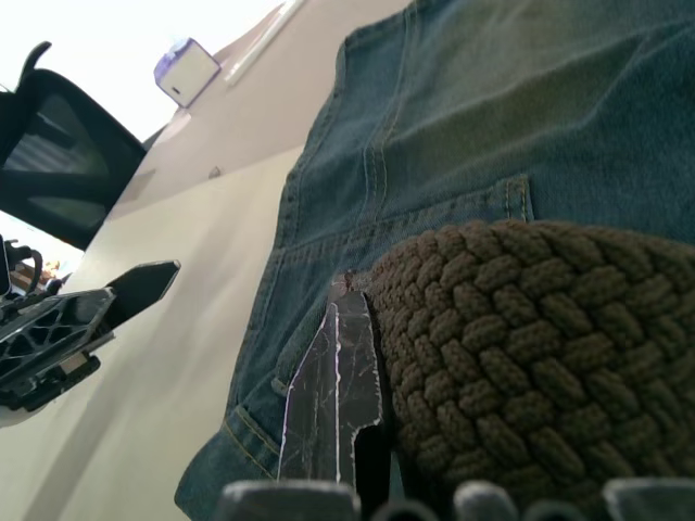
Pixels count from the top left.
the spot at pixel column 621, row 483 z distance from camera: 1.9 inches.
d(the braid at column 521, row 359, the spot at pixel column 621, row 483): 0.7 inches.
distance camera to the braid at column 521, row 359: 2.3 inches.
